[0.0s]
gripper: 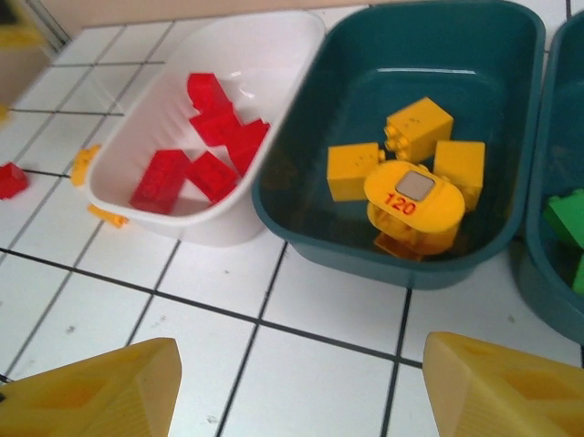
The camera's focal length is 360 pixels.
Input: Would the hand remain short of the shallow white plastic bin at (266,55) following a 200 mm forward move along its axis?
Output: yes
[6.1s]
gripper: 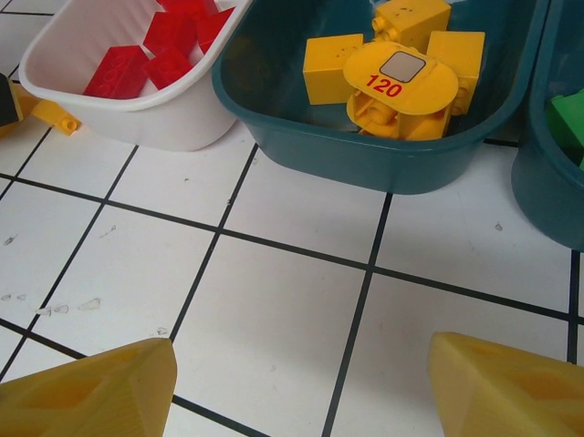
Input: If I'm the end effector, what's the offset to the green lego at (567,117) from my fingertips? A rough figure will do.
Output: 152 mm to the right, 36 mm up and 137 mm forward
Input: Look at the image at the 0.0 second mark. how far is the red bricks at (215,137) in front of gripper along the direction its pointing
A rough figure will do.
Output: 286 mm
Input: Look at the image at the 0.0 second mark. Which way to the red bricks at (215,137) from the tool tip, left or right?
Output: left
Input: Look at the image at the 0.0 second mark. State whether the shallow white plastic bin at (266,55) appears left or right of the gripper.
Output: left
